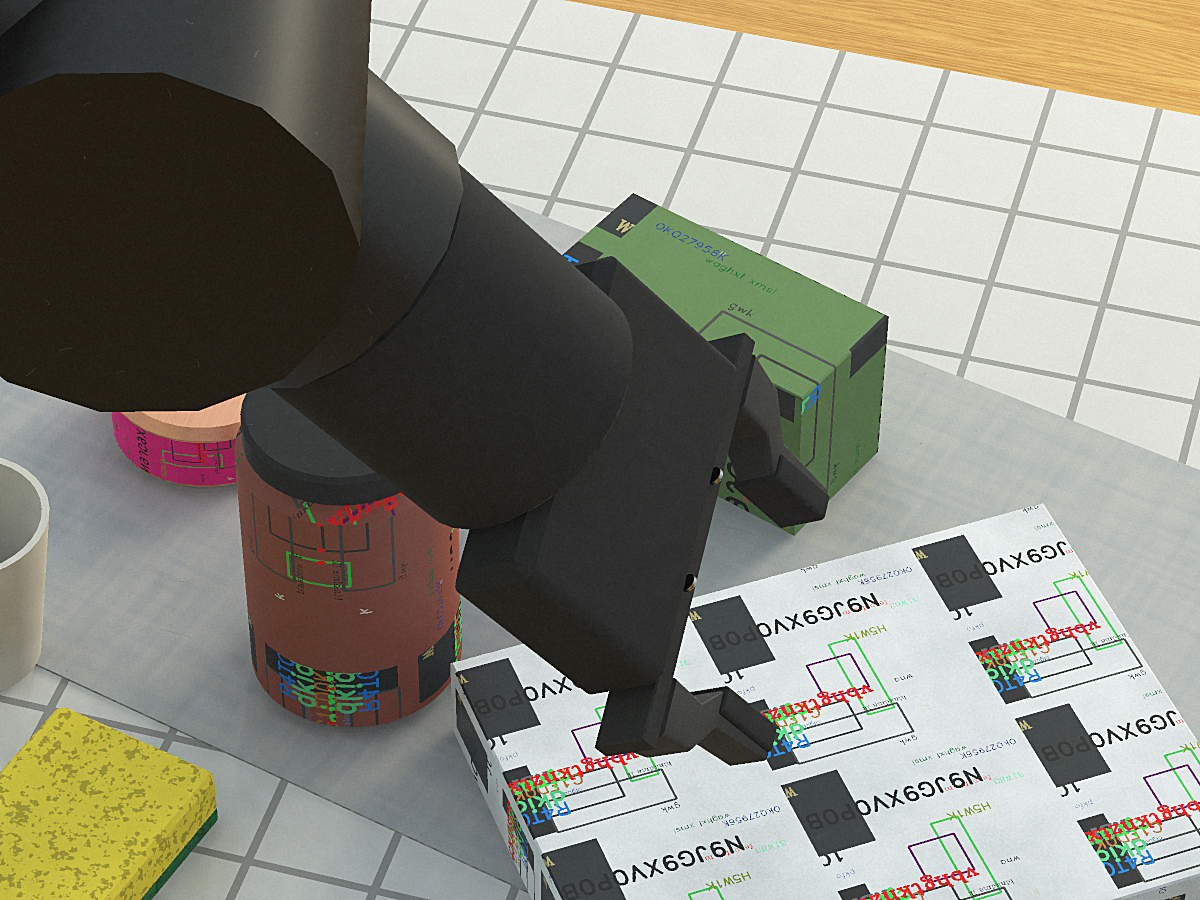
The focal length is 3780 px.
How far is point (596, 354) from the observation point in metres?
0.958

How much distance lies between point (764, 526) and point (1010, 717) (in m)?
0.174

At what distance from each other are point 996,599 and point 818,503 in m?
0.458

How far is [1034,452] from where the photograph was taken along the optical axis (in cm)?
163.3

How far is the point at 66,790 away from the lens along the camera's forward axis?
145.8 centimetres

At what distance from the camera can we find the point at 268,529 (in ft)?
4.746

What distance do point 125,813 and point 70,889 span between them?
4.1 centimetres

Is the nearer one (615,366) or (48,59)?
(48,59)

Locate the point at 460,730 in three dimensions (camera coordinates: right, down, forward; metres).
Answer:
(-0.055, 0.111, 1.501)

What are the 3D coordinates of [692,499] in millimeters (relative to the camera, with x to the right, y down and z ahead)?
(25, 13, 1016)

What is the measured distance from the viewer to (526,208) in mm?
1749

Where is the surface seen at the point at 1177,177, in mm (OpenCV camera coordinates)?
(270, -127, 1768)

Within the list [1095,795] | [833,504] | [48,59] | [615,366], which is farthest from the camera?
[833,504]

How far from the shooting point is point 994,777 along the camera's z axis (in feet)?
4.748

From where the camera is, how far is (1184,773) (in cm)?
144.9

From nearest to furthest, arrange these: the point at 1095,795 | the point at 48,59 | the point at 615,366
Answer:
the point at 48,59 < the point at 615,366 < the point at 1095,795

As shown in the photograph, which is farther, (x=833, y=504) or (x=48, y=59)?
(x=833, y=504)

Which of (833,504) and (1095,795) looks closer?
(1095,795)

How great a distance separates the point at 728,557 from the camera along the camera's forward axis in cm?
158.7

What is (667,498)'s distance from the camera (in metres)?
1.008

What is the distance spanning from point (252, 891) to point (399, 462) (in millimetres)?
539

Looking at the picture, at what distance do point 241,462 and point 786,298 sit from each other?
262 millimetres

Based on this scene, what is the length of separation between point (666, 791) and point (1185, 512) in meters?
0.297
